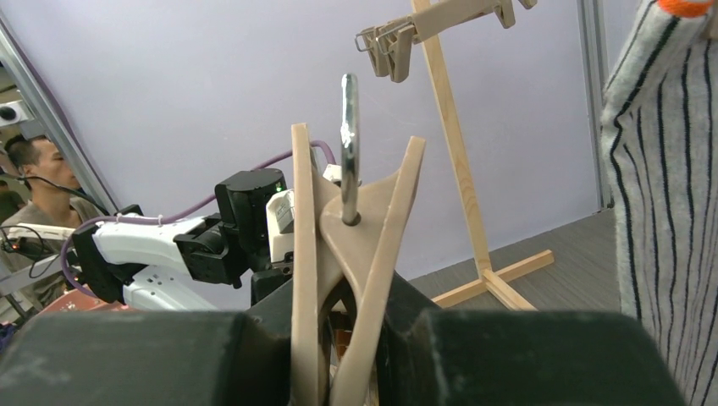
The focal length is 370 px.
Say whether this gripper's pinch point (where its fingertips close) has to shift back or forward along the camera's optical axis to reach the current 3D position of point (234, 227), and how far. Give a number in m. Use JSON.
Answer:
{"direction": "forward", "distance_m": 0.224}

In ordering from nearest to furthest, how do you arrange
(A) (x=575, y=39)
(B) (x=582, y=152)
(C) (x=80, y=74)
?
(C) (x=80, y=74) < (A) (x=575, y=39) < (B) (x=582, y=152)

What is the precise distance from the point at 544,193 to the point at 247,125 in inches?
26.25

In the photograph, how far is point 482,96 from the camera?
0.746 m

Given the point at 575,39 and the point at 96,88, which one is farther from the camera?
the point at 575,39

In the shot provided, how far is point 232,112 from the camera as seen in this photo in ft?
2.318

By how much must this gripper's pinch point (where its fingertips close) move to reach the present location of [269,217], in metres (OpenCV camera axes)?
(-0.072, -0.009, 0.176)

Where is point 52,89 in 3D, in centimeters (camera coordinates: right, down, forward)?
(-55.4, -21.7, 66.4)

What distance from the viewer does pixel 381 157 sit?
2.518 feet

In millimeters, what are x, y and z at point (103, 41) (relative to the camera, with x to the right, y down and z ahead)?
(-447, -296, 646)

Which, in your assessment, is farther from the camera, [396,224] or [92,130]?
[92,130]

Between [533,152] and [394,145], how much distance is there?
0.312 metres

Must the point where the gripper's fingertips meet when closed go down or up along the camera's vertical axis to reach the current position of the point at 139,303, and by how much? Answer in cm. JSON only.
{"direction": "down", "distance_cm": 11.9}

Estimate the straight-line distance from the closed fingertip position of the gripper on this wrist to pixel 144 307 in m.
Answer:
0.491

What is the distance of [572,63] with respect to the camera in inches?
29.26

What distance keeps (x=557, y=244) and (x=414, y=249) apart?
0.295 meters

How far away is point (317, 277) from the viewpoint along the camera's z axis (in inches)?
3.37

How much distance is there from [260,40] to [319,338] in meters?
0.698

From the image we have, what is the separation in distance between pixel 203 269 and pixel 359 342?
1.224 feet

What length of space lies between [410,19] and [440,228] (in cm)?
55.2

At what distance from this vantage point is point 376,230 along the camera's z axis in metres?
0.091

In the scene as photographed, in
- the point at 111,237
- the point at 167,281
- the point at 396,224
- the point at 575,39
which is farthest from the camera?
the point at 575,39

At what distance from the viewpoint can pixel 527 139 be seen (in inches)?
31.02

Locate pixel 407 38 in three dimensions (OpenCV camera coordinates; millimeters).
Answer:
(52, -165, 355)

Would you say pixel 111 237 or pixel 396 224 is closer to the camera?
pixel 396 224

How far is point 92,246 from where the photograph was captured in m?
0.488

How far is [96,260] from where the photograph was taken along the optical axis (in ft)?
1.622
